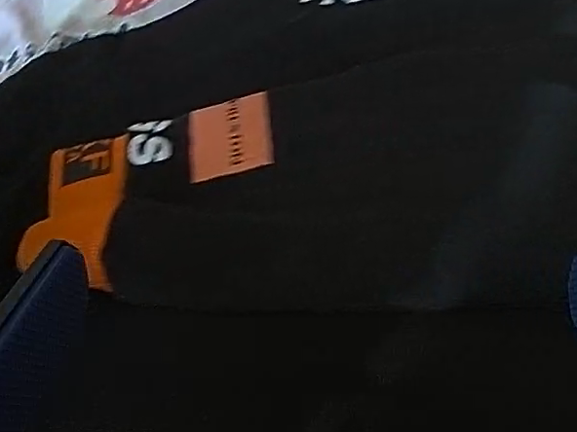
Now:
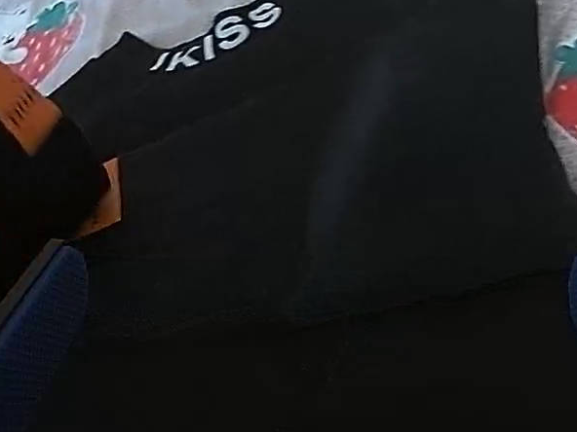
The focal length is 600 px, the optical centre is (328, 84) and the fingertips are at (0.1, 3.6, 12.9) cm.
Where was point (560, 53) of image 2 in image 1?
out of view
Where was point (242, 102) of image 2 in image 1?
[421, 48]
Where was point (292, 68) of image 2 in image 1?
[473, 20]
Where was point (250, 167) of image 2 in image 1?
[437, 120]
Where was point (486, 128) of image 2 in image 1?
out of view
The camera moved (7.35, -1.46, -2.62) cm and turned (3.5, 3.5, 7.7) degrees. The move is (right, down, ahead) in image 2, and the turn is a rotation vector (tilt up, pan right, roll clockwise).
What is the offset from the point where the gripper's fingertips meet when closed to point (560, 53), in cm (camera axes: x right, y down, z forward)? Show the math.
Same point in image 1: out of view, so can't triangulate
Estimated depth ≈ 27.3 cm
Right of the camera ≈ 11.2 cm
Down from the camera ≈ -1.5 cm
From the fingertips = (right, down, depth) - fingertips = (11.2, -1.5, 27.3) - (0.1, 3.6, 12.9) = (11.1, -5.1, 14.4) cm
Would the fingertips close on that exact spot? no
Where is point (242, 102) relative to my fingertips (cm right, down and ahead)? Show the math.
Same point in image 1: (421, 48)
Lens distortion: small
With the camera's turn undone = (421, 48) rotated by (-3.5, -3.5, -7.7) degrees = (381, 75)
Shift in x = 381 - 242 = 139 px
Pixels from centre = 381 - 328 = 53 px
Depth = (focal length * move right - pixels from centre * move ahead) / shift = (600 * 7.35 - 53 * (-2.62)) / 139 = (4410 - (-138.86)) / 139 = 4548.86 / 139 = 32.7 cm
Right of the camera = (x - centre x) * depth / focal length = (242 - 328) * 32.7 / 600 = -4.7 cm
Down from the camera = (y - centre y) * depth / focal length = (102 - 84) * 32.7 / 600 = 1.0 cm
From the fingertips = (right, down, depth) - fingertips = (-4.7, 1.0, 32.7) - (0.1, 3.6, 12.9) = (-4.8, -2.6, 19.8) cm
Would the fingertips close on that exact spot? no
